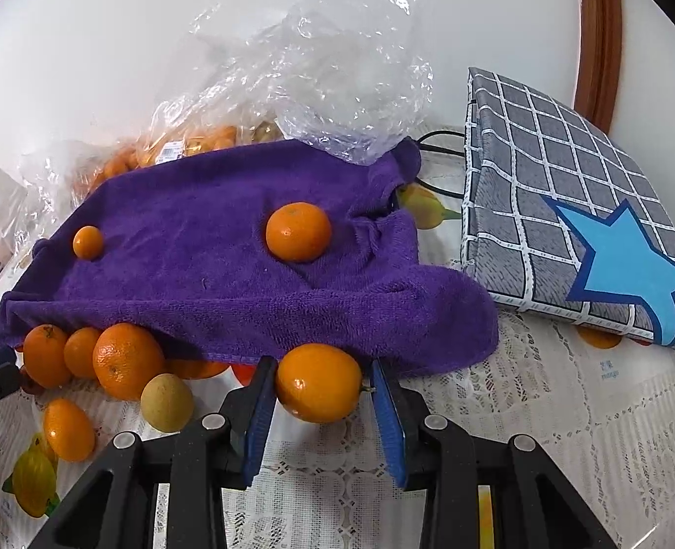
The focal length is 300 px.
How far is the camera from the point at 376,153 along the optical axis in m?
0.219

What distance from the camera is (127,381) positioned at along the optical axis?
0.112m

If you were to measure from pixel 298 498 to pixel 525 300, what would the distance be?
14.5 centimetres

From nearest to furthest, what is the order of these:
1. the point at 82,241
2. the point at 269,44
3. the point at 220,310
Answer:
the point at 220,310 < the point at 82,241 < the point at 269,44

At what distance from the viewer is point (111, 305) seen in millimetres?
129

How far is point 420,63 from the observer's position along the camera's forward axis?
21.1 centimetres

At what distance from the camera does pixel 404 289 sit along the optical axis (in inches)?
4.86

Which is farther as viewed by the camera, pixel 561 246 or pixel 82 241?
pixel 82 241

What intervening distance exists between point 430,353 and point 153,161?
1.416ft

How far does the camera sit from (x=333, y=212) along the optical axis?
224 millimetres

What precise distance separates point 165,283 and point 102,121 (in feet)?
1.553

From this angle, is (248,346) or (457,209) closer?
(248,346)

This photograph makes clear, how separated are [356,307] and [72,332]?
182 millimetres

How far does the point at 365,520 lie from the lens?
0.293ft

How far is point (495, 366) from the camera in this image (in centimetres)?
13.1

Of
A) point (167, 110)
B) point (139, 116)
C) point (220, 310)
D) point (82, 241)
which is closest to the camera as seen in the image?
point (220, 310)

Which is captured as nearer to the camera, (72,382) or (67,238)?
(72,382)

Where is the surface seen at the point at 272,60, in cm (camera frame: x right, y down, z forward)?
(-7.9, -27.4, 31.0)

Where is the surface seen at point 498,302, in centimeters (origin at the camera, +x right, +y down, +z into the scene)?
(8.7, 1.4, 14.6)

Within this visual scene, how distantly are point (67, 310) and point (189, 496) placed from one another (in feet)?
0.540

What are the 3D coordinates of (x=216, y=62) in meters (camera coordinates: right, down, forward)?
(-0.167, -0.305, 0.328)

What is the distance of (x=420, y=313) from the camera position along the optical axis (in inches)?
4.65

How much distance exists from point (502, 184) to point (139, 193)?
1.197 feet
